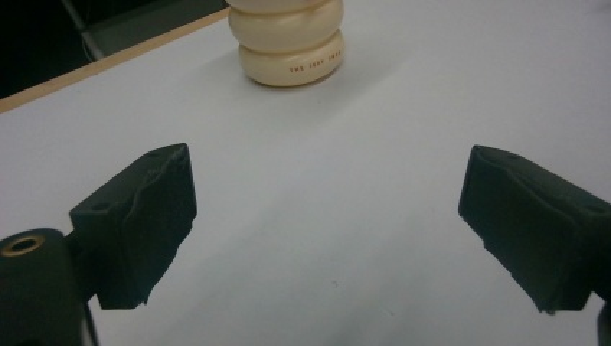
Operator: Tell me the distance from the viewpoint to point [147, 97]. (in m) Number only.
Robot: 0.312
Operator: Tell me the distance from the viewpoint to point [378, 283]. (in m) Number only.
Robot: 0.155
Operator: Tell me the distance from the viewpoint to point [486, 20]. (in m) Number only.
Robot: 0.348
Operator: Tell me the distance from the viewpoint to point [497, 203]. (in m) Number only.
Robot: 0.080
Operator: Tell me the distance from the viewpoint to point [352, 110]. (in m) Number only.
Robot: 0.257
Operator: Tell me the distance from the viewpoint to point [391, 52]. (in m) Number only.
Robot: 0.319
